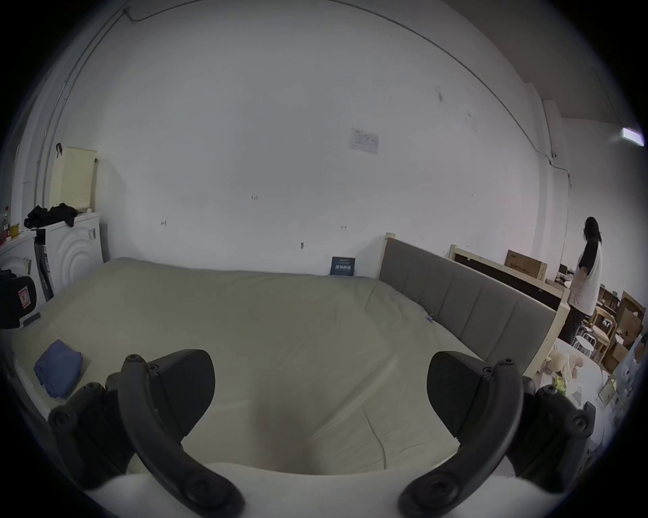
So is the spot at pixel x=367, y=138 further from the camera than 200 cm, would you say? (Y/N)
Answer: N
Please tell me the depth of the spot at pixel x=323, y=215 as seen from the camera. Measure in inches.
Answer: ~49.4 in
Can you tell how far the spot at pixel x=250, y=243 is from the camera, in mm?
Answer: ~1184 mm
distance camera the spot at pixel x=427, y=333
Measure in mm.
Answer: ~685 mm
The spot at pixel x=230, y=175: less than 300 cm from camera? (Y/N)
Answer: Y
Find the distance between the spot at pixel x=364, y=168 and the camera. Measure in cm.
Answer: ~122.9 cm
